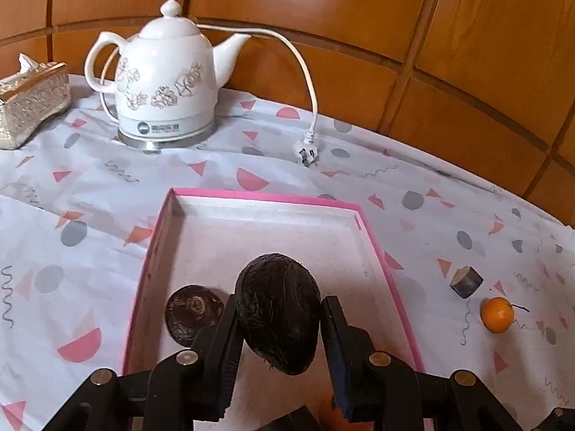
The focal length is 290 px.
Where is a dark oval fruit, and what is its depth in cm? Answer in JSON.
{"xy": [277, 296], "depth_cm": 9.7}
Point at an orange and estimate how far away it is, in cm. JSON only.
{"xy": [497, 313], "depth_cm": 23.3}
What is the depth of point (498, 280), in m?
0.31
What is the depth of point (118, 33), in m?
0.40
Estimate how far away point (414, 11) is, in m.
0.32
